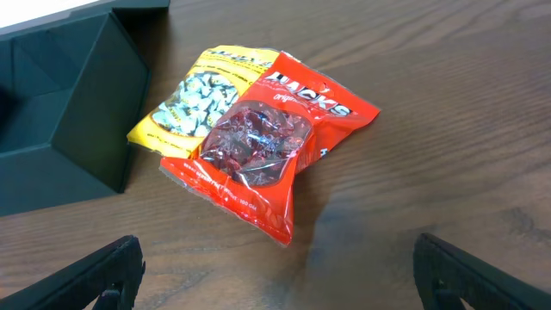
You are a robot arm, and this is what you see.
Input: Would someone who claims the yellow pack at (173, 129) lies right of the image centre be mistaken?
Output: yes
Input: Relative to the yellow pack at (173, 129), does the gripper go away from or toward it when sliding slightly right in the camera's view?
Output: away from
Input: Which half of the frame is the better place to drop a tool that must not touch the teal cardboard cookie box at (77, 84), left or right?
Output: right
